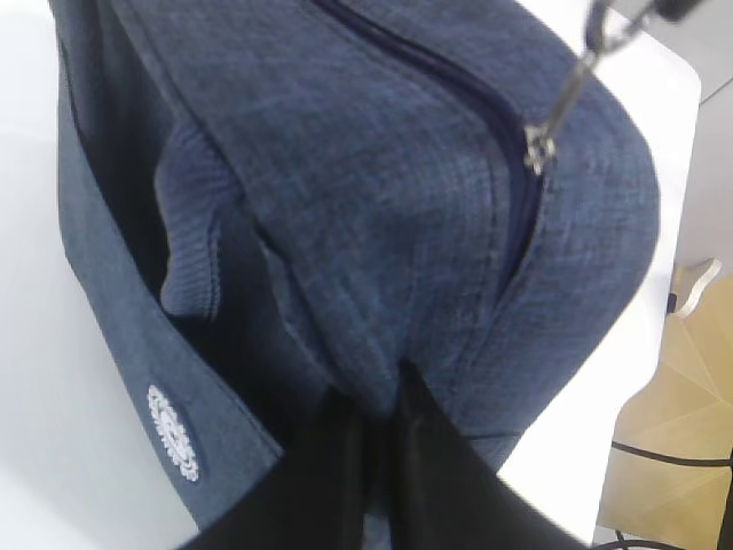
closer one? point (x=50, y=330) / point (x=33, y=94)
point (x=50, y=330)
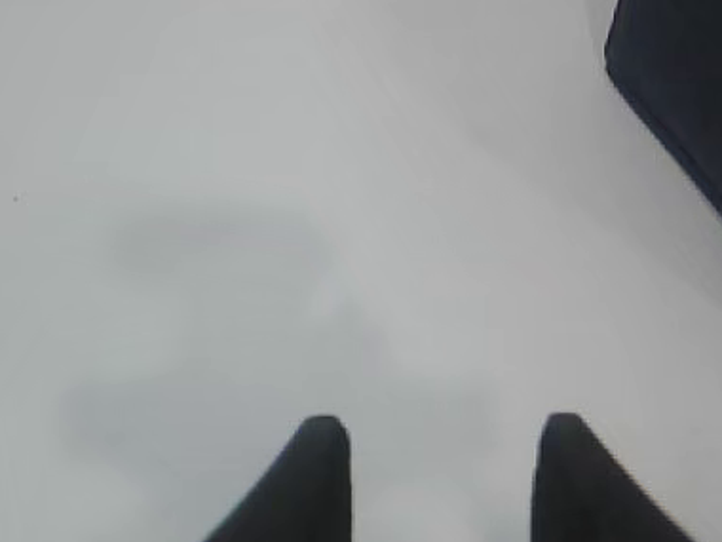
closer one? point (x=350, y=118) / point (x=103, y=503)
point (x=103, y=503)
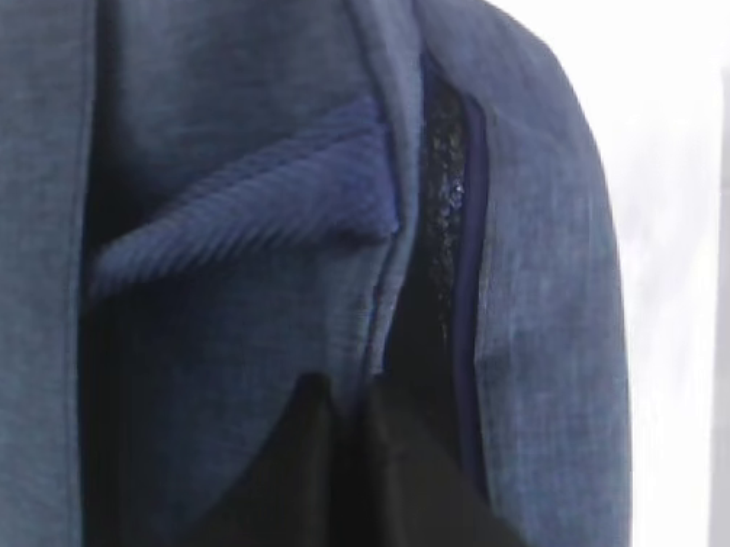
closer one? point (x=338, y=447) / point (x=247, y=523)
point (x=247, y=523)
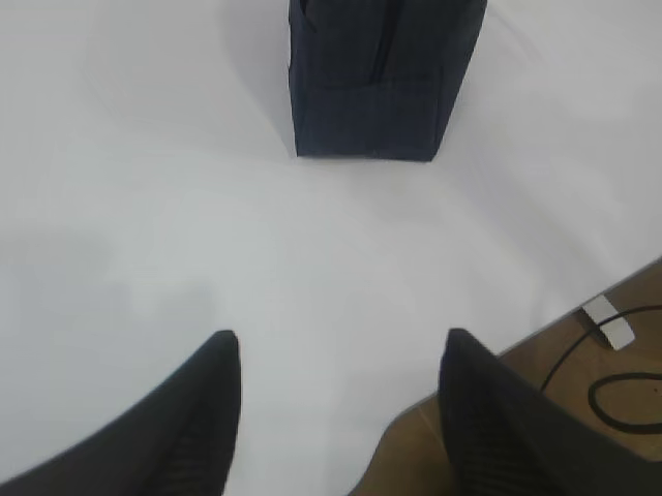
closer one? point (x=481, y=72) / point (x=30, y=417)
point (x=30, y=417)
